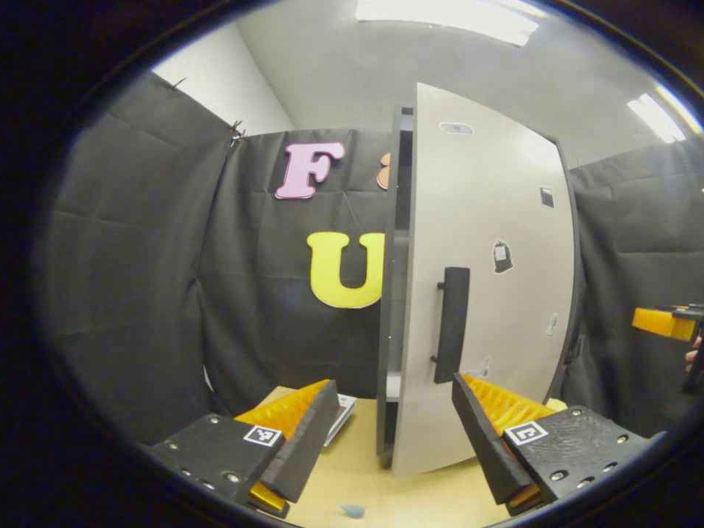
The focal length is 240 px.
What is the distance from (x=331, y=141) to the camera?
1079mm

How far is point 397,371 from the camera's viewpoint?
0.41m

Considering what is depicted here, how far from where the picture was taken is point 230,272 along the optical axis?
3.269 ft

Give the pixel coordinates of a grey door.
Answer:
(497, 220)

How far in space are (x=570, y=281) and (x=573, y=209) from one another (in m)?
0.21

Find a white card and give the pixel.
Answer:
(343, 411)

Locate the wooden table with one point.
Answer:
(358, 469)

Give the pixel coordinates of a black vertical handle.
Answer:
(452, 325)

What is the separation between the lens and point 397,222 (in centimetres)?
41.4

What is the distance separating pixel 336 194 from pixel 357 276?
430 millimetres

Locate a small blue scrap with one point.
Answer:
(353,510)

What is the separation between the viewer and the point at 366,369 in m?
0.93

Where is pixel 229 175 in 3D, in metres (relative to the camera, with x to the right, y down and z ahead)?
(-0.682, -0.526, 1.060)

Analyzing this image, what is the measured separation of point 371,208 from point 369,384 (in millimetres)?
888

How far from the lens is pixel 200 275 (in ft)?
3.25

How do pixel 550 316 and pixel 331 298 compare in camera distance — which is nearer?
pixel 550 316

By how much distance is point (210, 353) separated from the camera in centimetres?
94.1

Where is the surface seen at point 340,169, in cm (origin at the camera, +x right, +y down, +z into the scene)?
(-7.0, -51.6, 105.0)

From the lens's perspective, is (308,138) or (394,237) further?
(308,138)

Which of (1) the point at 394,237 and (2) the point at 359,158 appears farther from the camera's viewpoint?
(2) the point at 359,158

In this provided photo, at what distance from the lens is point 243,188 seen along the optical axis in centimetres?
105.9

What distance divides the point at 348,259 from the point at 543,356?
804 millimetres
